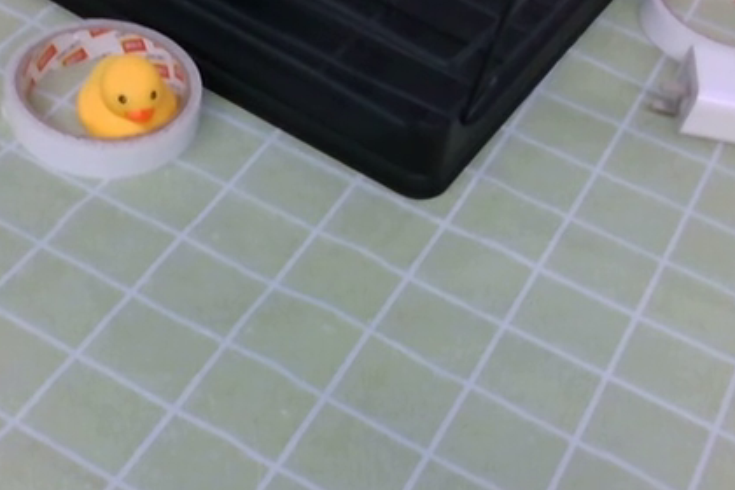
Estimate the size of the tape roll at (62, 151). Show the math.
Physical size ≈ 9.2 cm
Edge pixels: (4, 98), (200, 98)
Size in the image = 200 - 4 = 196 px
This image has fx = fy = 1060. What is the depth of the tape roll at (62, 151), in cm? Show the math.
Distance = focal length · physical size / size in the image = 1060 · 9.2 / 196 = 49.8 cm
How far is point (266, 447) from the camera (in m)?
0.43
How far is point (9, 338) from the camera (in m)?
0.44
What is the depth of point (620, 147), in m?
0.56
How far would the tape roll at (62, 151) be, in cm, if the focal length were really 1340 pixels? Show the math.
Distance = focal length · physical size / size in the image = 1340 · 9.2 / 196 = 62.9 cm
